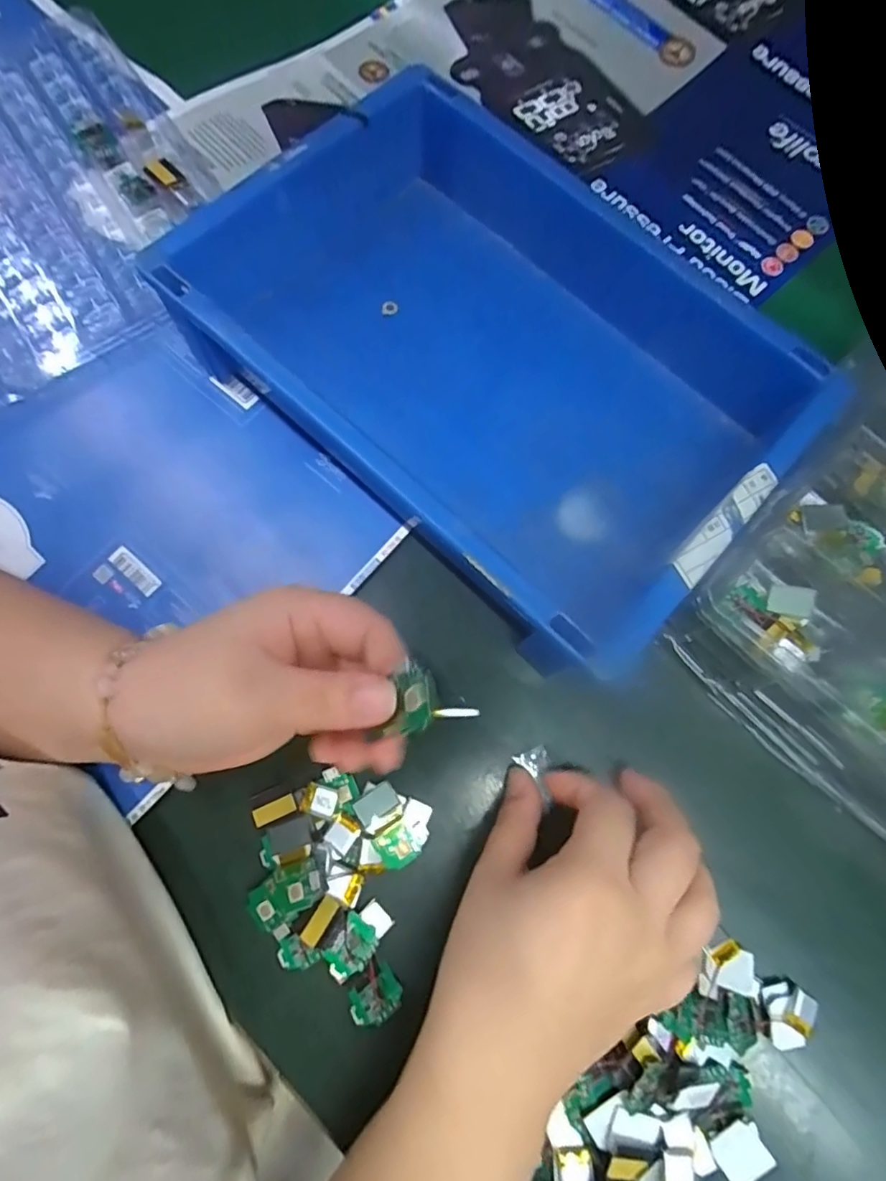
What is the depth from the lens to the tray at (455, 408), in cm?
30.7
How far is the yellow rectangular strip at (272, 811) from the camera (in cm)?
27.6
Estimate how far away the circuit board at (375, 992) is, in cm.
25.8
